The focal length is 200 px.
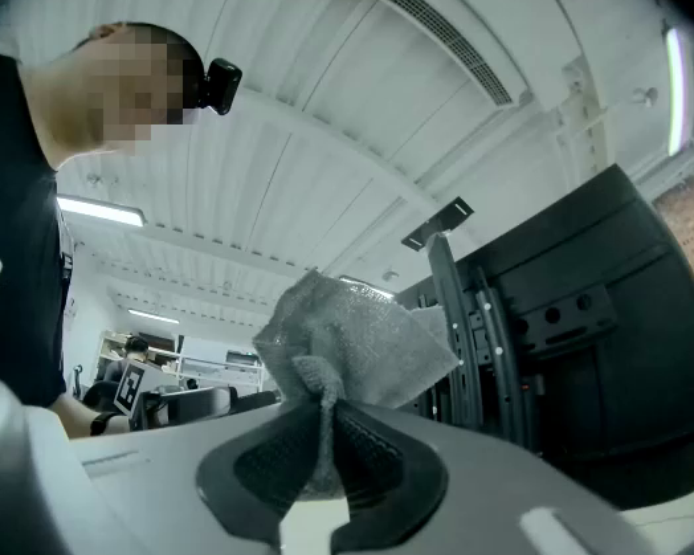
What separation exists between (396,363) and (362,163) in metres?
1.578

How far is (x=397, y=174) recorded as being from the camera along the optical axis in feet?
5.125

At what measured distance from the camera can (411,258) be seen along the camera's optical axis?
8.474ft

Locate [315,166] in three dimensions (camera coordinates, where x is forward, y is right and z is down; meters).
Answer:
(1.542, -0.241, -0.919)

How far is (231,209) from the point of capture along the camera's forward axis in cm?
182.2

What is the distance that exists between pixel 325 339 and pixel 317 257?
249.2cm

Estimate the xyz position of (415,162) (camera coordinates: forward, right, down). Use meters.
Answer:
(1.542, 0.572, -0.961)

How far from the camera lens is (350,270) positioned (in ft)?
9.257

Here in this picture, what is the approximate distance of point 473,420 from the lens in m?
0.330

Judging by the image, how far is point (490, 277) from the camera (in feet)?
1.668

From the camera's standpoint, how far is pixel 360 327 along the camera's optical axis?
0.114m

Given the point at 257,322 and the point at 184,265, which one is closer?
the point at 184,265

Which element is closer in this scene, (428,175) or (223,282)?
(428,175)

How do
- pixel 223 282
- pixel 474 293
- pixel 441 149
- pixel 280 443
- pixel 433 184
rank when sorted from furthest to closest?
1. pixel 223 282
2. pixel 433 184
3. pixel 441 149
4. pixel 474 293
5. pixel 280 443

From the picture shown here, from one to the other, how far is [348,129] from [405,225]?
113.0 centimetres

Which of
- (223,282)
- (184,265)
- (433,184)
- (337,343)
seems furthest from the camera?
(223,282)

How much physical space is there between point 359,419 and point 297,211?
2.048 metres

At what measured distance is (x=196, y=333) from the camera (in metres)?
3.992

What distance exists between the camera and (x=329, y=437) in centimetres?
8.6

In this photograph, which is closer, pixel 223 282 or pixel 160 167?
pixel 160 167

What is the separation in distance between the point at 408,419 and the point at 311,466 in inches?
2.50

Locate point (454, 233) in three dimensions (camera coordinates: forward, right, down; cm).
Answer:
(196.6, 111.9, -46.6)

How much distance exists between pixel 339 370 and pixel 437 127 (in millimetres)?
1811
